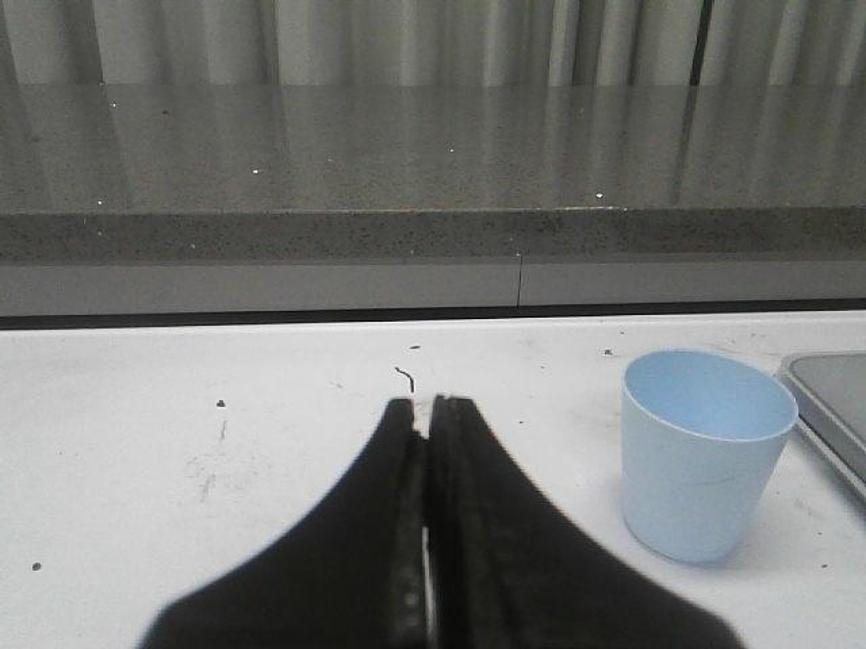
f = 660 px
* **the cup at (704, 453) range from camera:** 283 mm
